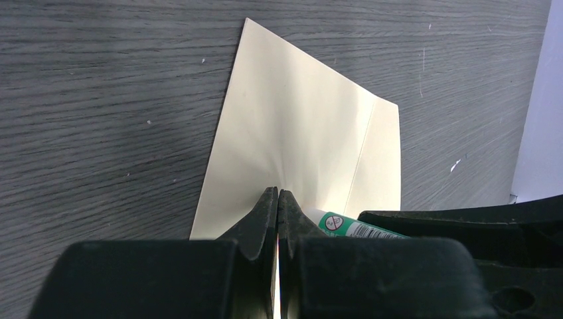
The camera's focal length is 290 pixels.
range to the envelope at x=292, y=126: 15.3 centimetres
range to point x=163, y=198: 11.7 centimetres
range to point x=338, y=196: 19.1 centimetres
range to point x=530, y=24: 38.0 centimetres
range to point x=364, y=133: 19.4 centimetres
